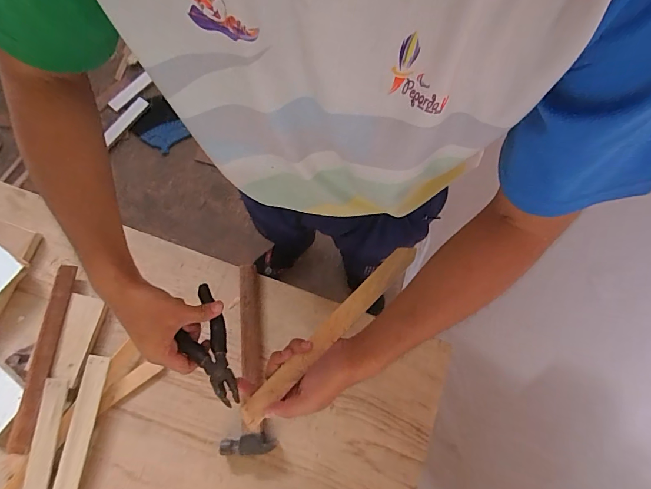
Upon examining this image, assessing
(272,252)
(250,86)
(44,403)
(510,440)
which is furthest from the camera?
(272,252)

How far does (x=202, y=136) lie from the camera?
40.0 centimetres

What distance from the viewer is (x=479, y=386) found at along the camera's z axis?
111.6cm

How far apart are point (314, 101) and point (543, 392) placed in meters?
1.057

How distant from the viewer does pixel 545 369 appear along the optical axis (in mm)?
1032

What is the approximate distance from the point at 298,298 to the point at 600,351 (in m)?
0.792

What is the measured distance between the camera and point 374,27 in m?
0.230

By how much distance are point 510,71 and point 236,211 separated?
1.365 m

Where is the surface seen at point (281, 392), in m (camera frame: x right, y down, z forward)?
(-0.051, 0.168, 0.437)

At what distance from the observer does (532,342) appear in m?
1.069

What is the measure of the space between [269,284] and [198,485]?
339mm

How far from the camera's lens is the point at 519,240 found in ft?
1.195

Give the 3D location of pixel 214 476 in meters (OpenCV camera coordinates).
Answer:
(-0.178, 0.371, 0.613)

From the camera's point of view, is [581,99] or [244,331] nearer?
[581,99]

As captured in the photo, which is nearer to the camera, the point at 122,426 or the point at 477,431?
the point at 122,426

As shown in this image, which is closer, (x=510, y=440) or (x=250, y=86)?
(x=250, y=86)

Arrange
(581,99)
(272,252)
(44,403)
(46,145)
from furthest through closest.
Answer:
(272,252)
(44,403)
(46,145)
(581,99)

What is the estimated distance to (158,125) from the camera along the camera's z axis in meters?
1.584

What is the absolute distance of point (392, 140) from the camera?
1.013ft

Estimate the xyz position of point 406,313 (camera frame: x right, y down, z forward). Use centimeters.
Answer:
(8.9, 7.6, 42.3)

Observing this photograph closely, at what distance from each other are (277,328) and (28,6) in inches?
20.44

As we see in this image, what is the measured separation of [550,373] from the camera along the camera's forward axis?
1.023 metres

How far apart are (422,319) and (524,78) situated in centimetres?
24.9
